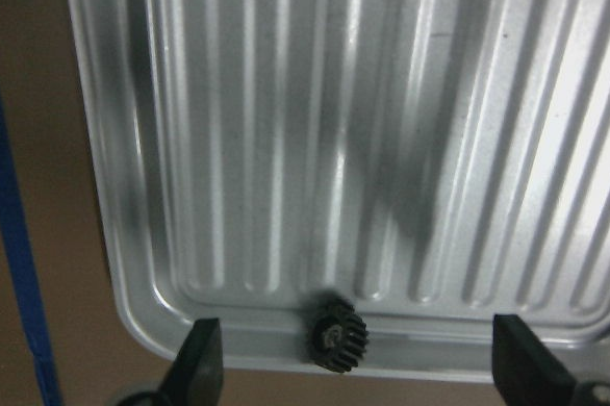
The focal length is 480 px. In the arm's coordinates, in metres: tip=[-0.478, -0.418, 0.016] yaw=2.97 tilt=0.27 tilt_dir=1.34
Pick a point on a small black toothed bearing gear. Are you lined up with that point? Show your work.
Small black toothed bearing gear: at (338, 333)
Spot straight below the gripper: (351, 288)
Gap right in the image ≈ -0.005 m
Gap up in the image ≈ -0.012 m
Image right, in the arm's axes = (cos(yaw), sin(yaw)) = (cos(2.97), sin(2.97)) = (-0.985, 0.171)
Image up, in the arm's axes = (-sin(yaw), cos(yaw)) = (-0.171, -0.985)
Move = gap right × image right + gap up × image up = -0.005 × (-0.985, 0.171) + (-0.012) × (-0.171, -0.985) = (0.007, 0.011) m
New position = tip + move = (-0.478, -0.418) + (0.007, 0.011) = (-0.471, -0.407) m
Length of the move = √(0.007² + 0.011²) = 0.013 m
Lined up (within 0.02 m)? 0.013 < 0.02, so yes
